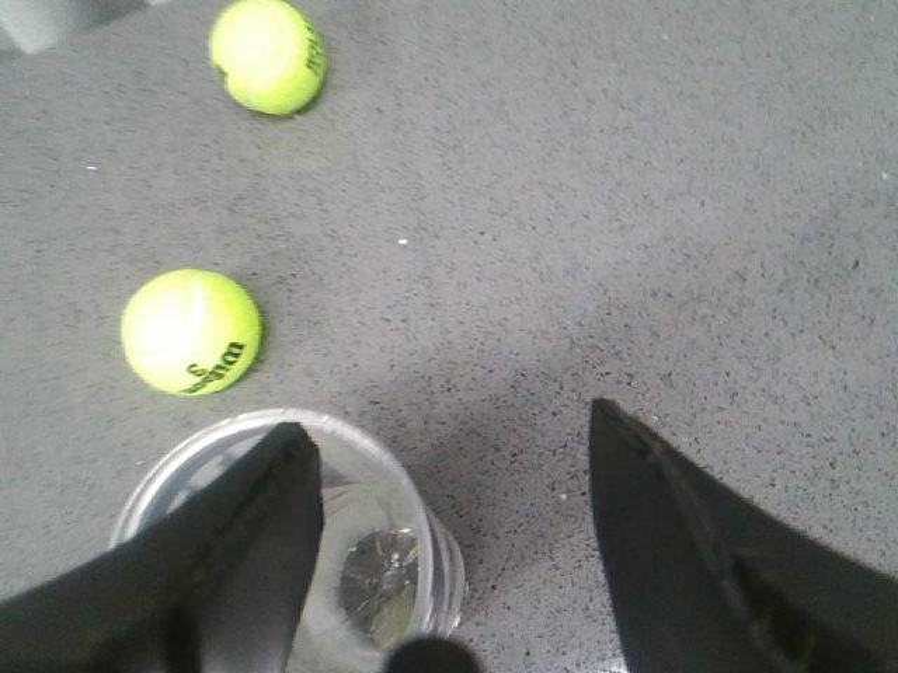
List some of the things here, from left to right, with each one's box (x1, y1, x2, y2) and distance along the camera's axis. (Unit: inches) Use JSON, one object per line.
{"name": "yellow tennis ball", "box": [121, 269, 261, 395], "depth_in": 13.5}
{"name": "yellow tennis ball", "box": [209, 0, 327, 115], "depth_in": 16.3}

